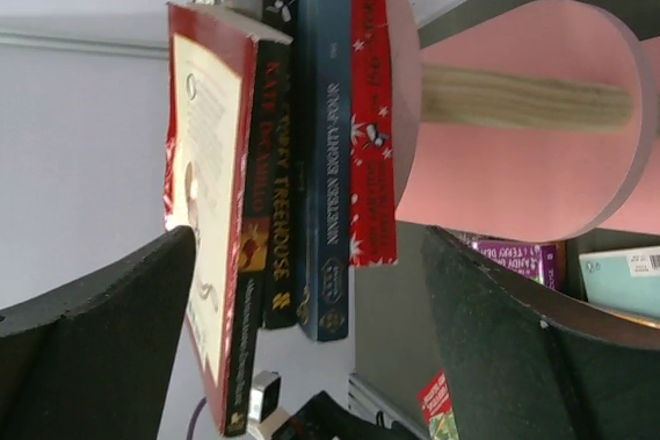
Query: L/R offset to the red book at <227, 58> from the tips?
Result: 33 mm to the left.
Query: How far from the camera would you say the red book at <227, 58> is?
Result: 186 mm.
